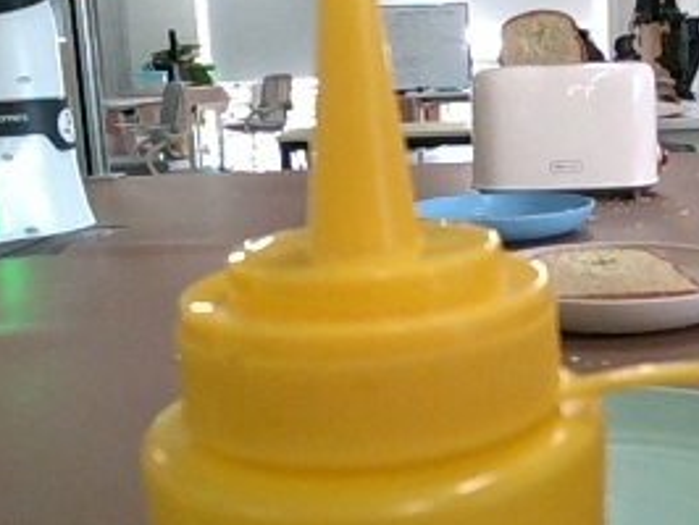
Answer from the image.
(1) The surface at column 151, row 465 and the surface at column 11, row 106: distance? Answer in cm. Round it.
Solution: 105 centimetres.
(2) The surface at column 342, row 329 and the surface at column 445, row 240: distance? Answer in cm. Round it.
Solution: 2 centimetres.
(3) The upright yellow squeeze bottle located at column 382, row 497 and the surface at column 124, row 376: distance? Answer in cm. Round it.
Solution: 54 centimetres.
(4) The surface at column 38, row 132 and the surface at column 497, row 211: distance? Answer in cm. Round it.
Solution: 48 centimetres.
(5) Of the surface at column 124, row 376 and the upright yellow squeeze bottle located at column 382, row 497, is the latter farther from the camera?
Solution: No.
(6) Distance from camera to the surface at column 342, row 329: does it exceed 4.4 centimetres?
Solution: Yes.
